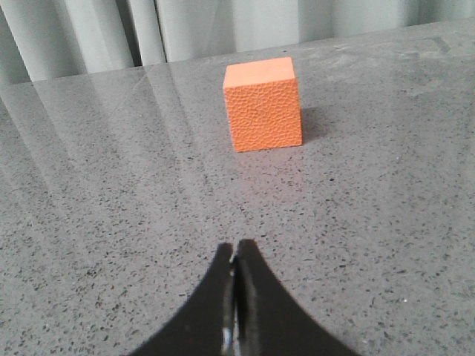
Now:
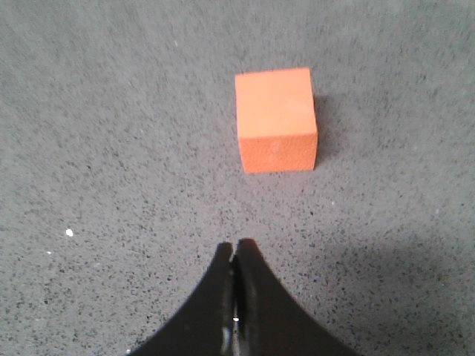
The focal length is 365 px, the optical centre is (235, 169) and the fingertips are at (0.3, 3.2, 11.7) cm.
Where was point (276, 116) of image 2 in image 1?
[259, 76]
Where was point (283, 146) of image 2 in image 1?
[266, 102]
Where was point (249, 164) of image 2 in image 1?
[237, 133]
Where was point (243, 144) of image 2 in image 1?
[227, 98]
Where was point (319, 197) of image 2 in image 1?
[307, 160]
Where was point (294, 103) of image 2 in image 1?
[275, 69]
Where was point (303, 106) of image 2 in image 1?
[284, 69]
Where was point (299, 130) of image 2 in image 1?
[279, 78]
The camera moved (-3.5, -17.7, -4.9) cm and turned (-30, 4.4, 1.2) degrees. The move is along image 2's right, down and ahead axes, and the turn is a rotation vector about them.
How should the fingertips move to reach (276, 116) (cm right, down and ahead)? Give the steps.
In image 1: (259, 76)
Lens distortion: small
Without the rotation = (259, 76) rotated by (30, -4.4, -1.2) degrees = (229, -187)
Shift in y = -187 - 116 = -303 px
Pixels from centre = -187 - 169 = -356 px
Depth = (focal length × move down - pixels from centre × move ahead) / shift = (365 × (-17.7) - (-356) × (-4.9)) / (-303) = (-6460.5 - 1744.4) / (-303) = -8204.9 / (-303) = 27.1 cm
Right of the camera = (x - centre x) × depth / focal length = (276 - 235) × 27.1 / 365 = 3.0 cm
Down from the camera = (y - centre y) × depth / focal length = (116 - 169) × 27.1 / 365 = -3.9 cm
Offset = (right, down, depth) - fingertips = (3.0, -3.9, 27.1) - (0.3, 3.2, 11.7) = (2.7, -7.1, 15.4) cm
Between the fingers? no
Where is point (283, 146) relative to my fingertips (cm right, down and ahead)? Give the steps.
In image 1: (266, 102)
Lens distortion: small
Without the rotation = (266, 102) rotated by (30, -4.4, -1.2) degrees = (238, -141)
Shift in y = -141 - 146 = -287 px
Pixels from centre = -141 - 169 = -310 px
Depth = (focal length × move down - pixels from centre × move ahead) / shift = (365 × (-17.7) - (-310) × (-4.9)) / (-287) = (-6460.5 - 1519) / (-287) = -7979.5 / (-287) = 27.8 cm
Right of the camera = (x - centre x) × depth / focal length = (283 - 235) × 27.8 / 365 = 3.7 cm
Down from the camera = (y - centre y) × depth / focal length = (146 - 169) × 27.8 / 365 = -1.8 cm
Offset = (right, down, depth) - fingertips = (3.7, -1.8, 27.8) - (0.3, 3.2, 11.7) = (3.4, -5.0, 16.1) cm
Between the fingers? no
